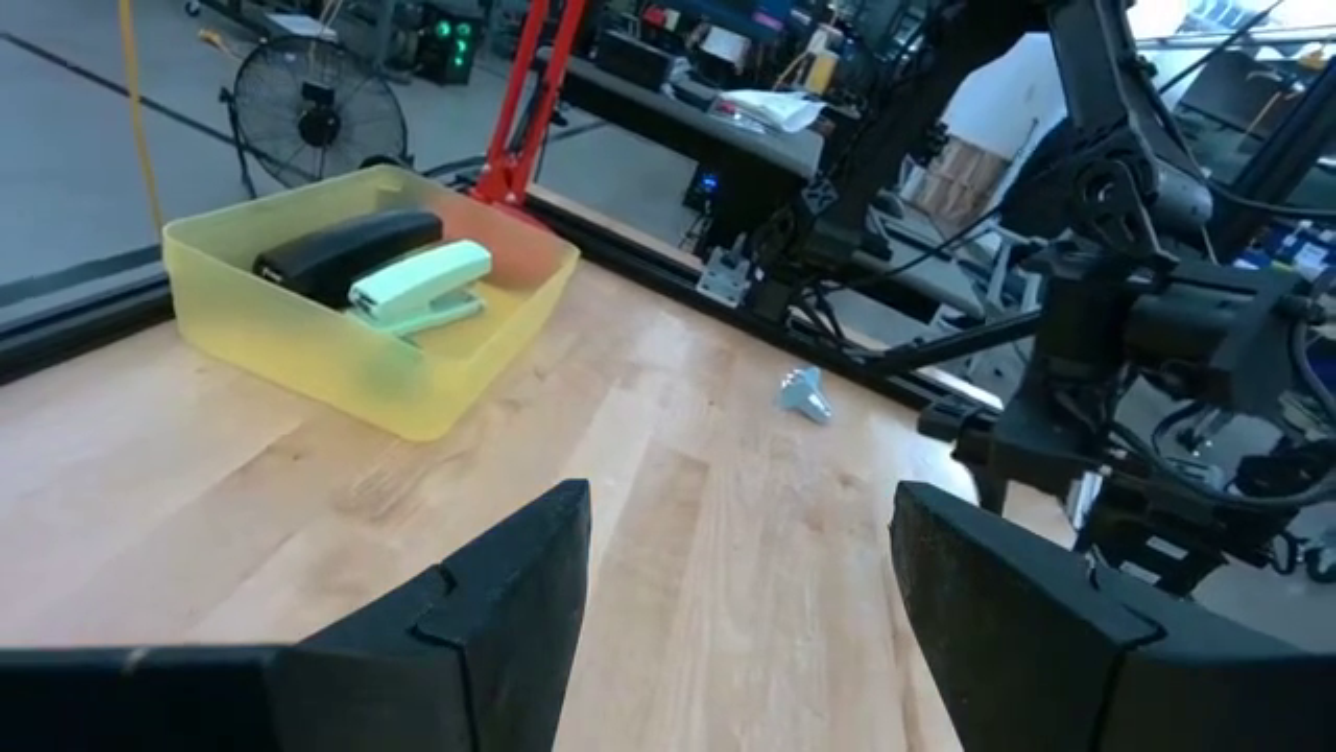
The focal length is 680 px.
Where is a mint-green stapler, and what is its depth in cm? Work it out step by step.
Pixel: (414, 295)
Edge pixels: (410, 257), (433, 327)
Apparent size = √((433 − 410)² + (327 − 257)²) = 74 px
Real size ≈ 5.3 cm
Depth = focal length × real size ÷ apparent size = 680 × 5.3 ÷ 74 = 48.7 cm
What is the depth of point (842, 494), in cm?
55.2
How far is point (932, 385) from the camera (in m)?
0.80
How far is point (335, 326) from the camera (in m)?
0.37
